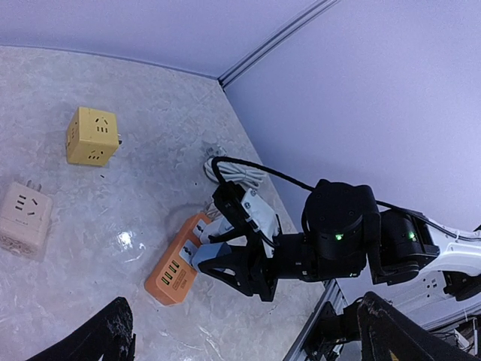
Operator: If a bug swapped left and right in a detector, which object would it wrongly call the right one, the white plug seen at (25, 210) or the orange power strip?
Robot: The white plug.
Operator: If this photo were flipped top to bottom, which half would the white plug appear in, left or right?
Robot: Left.
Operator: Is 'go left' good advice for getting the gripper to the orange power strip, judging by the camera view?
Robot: Yes.
